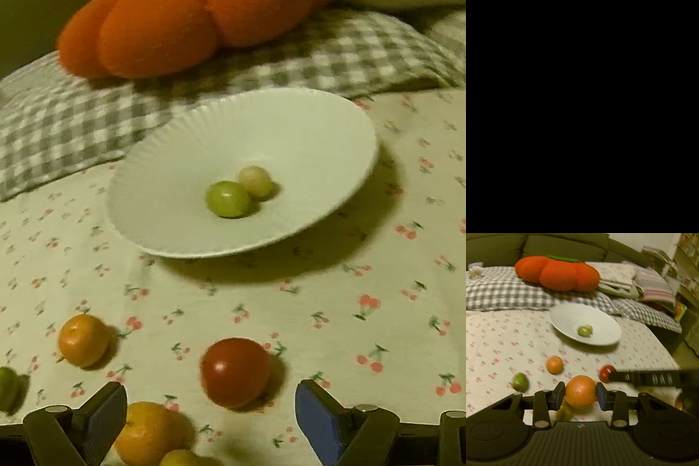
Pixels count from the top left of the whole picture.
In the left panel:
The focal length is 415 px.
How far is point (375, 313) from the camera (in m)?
0.22
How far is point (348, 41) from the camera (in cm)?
37.1
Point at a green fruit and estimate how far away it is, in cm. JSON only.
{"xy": [226, 199], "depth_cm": 29.4}
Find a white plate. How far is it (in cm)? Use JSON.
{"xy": [300, 129], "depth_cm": 32.7}
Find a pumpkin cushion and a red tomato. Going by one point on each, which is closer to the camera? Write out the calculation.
Pumpkin cushion: at (195, 7), depth ≈ 33.8 cm
Red tomato: at (236, 373), depth ≈ 20.1 cm
Depths: 20.1 < 33.8
Answer: red tomato
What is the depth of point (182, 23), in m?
0.34
